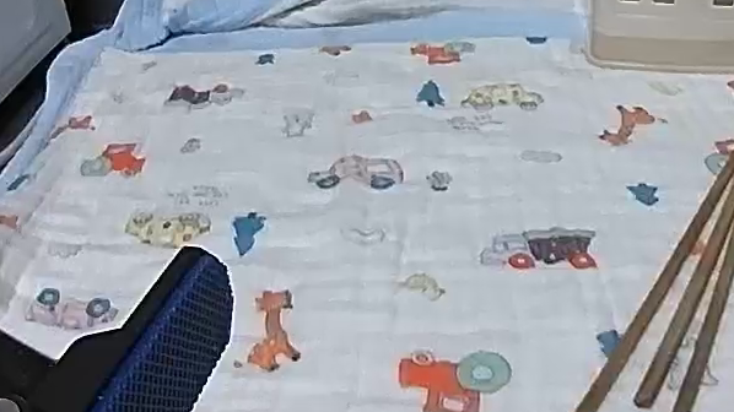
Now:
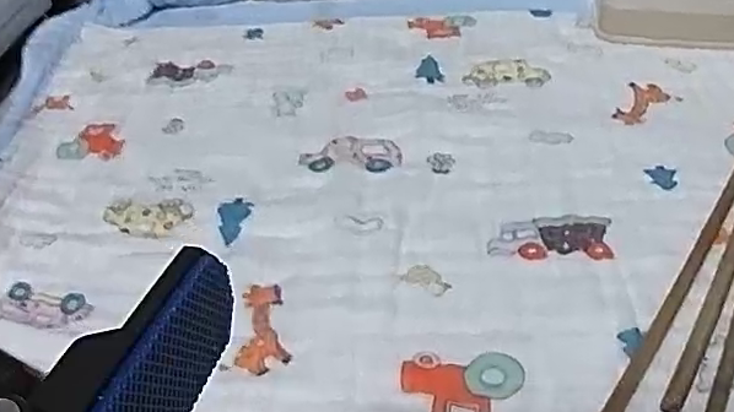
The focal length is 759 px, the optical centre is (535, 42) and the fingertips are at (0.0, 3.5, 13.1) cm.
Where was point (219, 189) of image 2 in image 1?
[233, 203]
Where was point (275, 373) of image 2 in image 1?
[284, 369]
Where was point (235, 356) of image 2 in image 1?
[247, 354]
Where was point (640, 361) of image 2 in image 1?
[616, 361]
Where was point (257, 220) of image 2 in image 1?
[269, 232]
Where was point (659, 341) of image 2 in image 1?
[634, 343]
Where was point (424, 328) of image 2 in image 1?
[421, 328]
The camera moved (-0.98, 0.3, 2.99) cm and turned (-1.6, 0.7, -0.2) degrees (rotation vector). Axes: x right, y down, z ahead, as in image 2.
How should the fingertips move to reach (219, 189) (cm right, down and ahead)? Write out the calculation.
Match in image 1: (233, 203)
Lens distortion: too large to triangulate
Depth ≈ 34.6 cm
Right of the camera ≈ -15.6 cm
Down from the camera ≈ 7.3 cm
From the fingertips = (right, down, depth) − fingertips = (-15.6, 7.3, 34.6) − (0.0, 3.5, 13.1) = (-15.6, 3.8, 21.5) cm
If I closed now, would that point be between the fingertips? no
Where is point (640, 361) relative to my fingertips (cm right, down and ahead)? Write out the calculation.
Match in image 1: (616, 361)
Lens distortion: significant, but it mostly cancels in the depth
Without the rotation = (616, 361) rotated by (1.6, -0.7, 0.2) degrees = (605, 336)
Disparity in x = 605 − 640 = -35 px
Pixels from centre = 605 − 535 = 70 px
Depth = (focal length × move right − pixels from centre × move ahead) ÷ disparity = (759 × (-0.98) − 70 × 2.99) ÷ (-35) = (-743.82 − 209.3) ÷ (-35) = -953.12 ÷ (-35) = 27.2 cm
Right of the camera ≈ 4.1 cm
Down from the camera ≈ 12.4 cm
From the fingertips = (right, down, depth) − fingertips = (4.1, 12.4, 27.2) − (0.0, 3.5, 13.1) = (4.1, 8.9, 14.1) cm
If I closed now, would that point be between the fingertips? no
